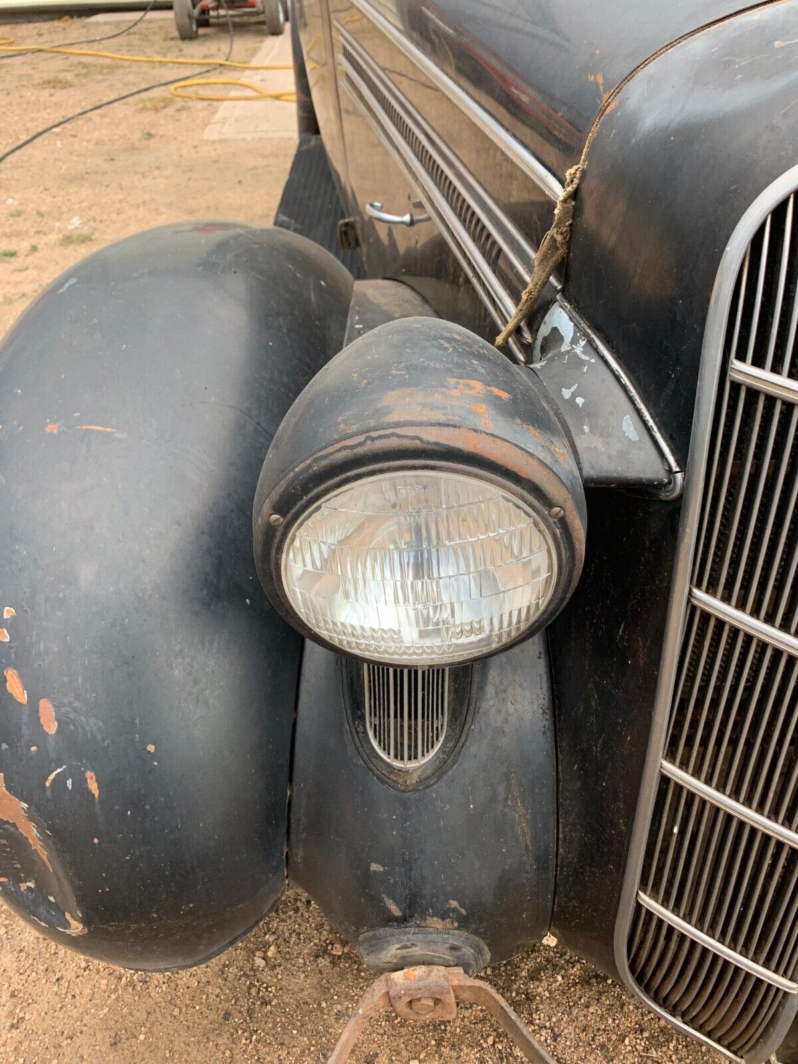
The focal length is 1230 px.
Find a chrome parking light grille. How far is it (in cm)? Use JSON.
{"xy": [405, 712], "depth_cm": 98.1}
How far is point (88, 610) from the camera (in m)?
0.929
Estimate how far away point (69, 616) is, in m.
0.928
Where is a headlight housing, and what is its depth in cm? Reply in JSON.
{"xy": [420, 500], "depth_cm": 81.2}
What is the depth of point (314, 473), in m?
0.785
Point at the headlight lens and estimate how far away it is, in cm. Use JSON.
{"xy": [418, 568], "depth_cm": 82.8}
